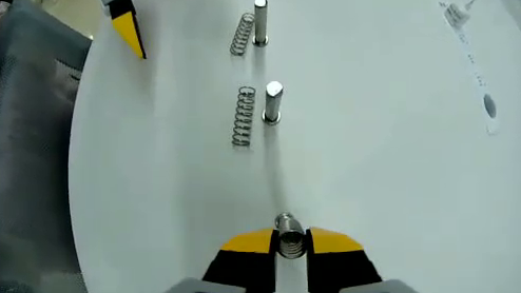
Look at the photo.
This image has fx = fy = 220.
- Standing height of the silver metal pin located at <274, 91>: 57 mm
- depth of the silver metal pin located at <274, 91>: 147 mm
